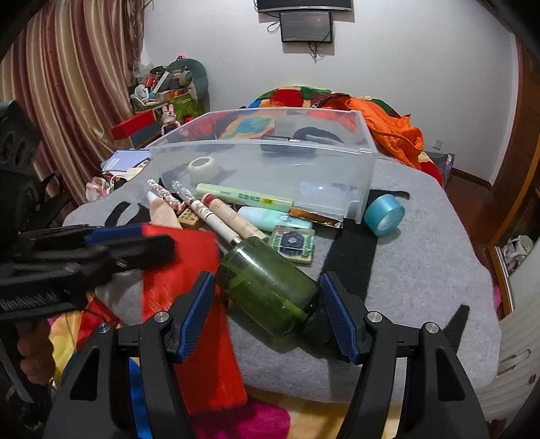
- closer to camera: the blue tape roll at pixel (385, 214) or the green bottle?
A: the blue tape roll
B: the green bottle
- B
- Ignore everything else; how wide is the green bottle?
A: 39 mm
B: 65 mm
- A
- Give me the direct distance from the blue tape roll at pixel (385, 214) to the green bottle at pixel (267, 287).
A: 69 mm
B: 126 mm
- B
